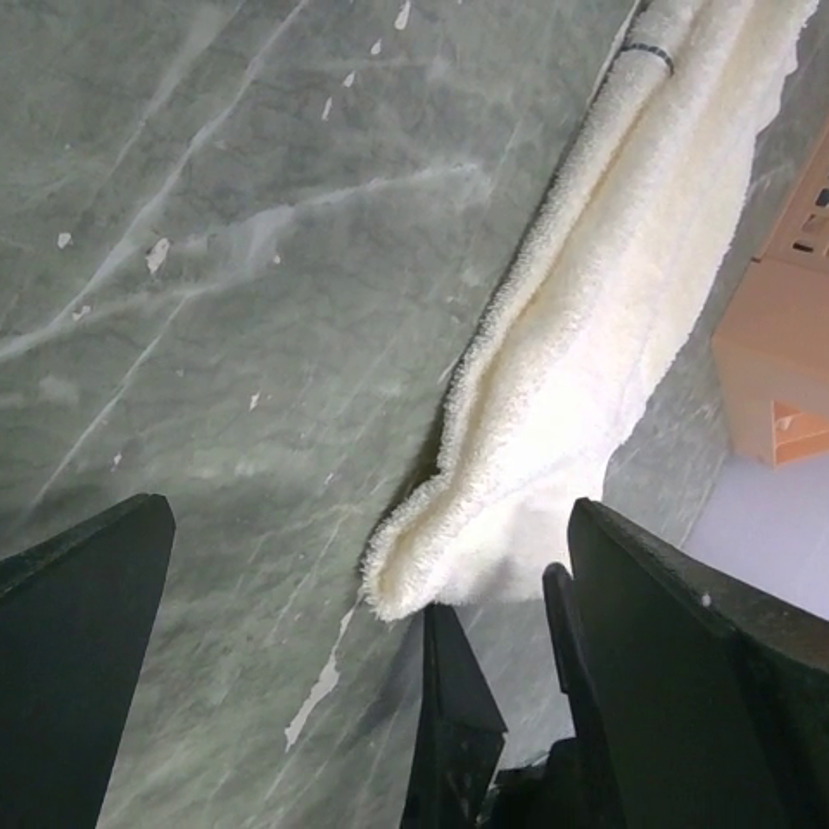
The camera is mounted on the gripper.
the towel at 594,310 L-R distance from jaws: right by 7.5 cm
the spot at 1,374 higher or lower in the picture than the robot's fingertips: higher
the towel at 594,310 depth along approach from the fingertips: 11.8 cm
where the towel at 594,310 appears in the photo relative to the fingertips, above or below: above
